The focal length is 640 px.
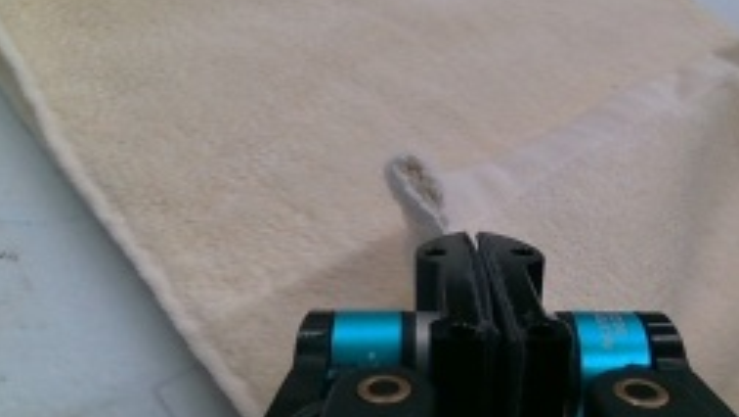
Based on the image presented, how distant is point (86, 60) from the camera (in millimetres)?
224

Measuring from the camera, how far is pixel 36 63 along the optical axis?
0.21m

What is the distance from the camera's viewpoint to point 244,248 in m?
0.19

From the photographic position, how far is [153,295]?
0.17m

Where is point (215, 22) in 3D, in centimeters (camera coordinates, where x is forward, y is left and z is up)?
(25.7, 5.9, 7.1)

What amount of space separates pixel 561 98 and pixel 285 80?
0.397ft

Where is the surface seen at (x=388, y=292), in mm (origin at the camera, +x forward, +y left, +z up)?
(185, -6, -25)

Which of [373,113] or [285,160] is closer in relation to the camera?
[285,160]

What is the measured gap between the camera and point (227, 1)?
26.6 centimetres

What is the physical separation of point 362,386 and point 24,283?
12.5 centimetres

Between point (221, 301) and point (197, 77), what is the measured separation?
0.10 m

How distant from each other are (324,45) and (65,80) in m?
0.10

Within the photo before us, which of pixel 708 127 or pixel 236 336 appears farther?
pixel 708 127

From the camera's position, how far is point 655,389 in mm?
70

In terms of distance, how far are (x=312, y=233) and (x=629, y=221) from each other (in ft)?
0.34

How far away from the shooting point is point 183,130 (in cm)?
21.4

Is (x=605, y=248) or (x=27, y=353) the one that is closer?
(x=27, y=353)

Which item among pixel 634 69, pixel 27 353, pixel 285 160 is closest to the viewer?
pixel 27 353

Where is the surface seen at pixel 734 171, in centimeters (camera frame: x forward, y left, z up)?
(24.0, -14.2, 1.4)

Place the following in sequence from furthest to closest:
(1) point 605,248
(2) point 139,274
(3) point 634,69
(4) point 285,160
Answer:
(3) point 634,69 > (4) point 285,160 > (1) point 605,248 > (2) point 139,274

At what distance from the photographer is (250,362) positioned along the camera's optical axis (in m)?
0.16

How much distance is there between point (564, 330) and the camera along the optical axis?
79 mm

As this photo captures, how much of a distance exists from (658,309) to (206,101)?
0.16 metres
